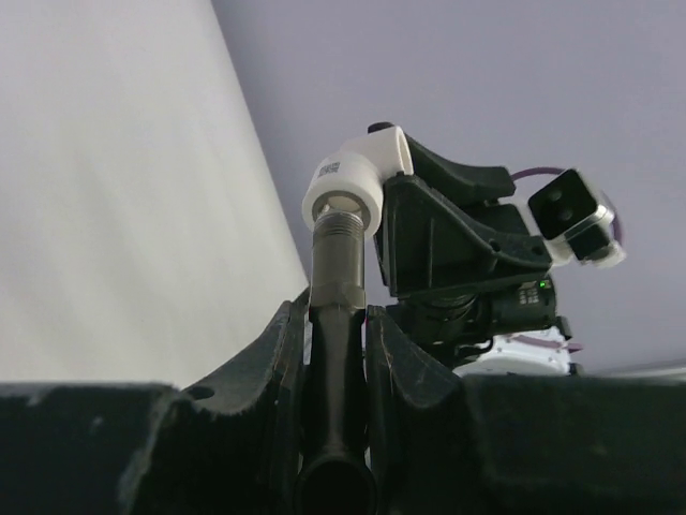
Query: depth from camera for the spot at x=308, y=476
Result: 9.7 centimeters
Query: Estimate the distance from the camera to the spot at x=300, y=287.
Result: 80.5 centimeters
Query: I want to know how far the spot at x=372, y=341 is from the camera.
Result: 10.7 centimeters
